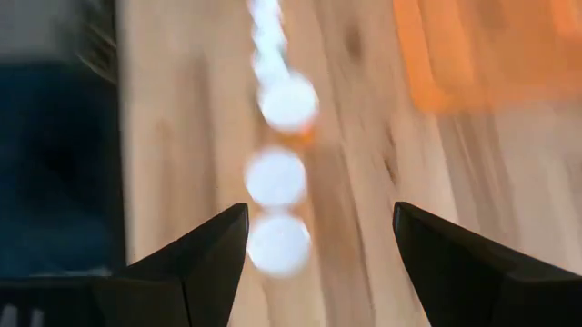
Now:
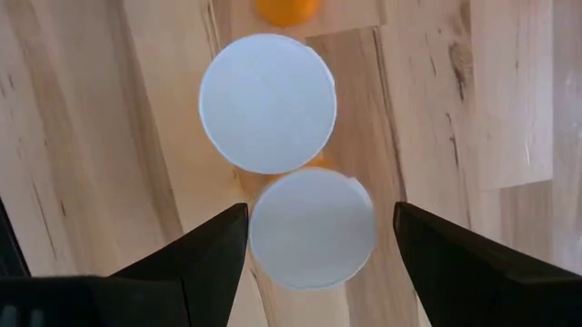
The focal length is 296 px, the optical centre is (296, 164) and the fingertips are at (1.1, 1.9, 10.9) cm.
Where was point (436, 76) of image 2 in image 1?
[376, 170]
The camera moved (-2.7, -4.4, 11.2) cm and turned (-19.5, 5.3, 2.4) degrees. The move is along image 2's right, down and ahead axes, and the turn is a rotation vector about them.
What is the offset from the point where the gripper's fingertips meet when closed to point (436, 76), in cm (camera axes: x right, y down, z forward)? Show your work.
In image 1: (376, 170)
Lens distortion: small
With the camera's turn undone = (376, 170) rotated by (19.5, -5.3, -2.4) degrees = (349, 64)
Disparity in x = 349 - 436 = -87 px
Pixels from centre = 349 - 296 = 53 px
Depth = (focal length * move right - pixels from centre * move ahead) / disparity = (296 * (-2.7) - 53 * 11.2) / (-87) = (-799.2 - 593.6) / (-87) = -1392.8 / (-87) = 16.0 cm
Right of the camera = (x - centre x) * depth / focal length = (436 - 296) * 16.0 / 296 = 7.6 cm
Down from the camera = (y - centre y) * depth / focal length = (76 - 164) * 16.0 / 296 = -4.8 cm
From the fingertips = (right, down, depth) - fingertips = (7.6, -4.8, 16.0) - (1.1, 1.9, 10.9) = (6.5, -6.7, 5.1) cm
Is that point where the fingertips would close? no
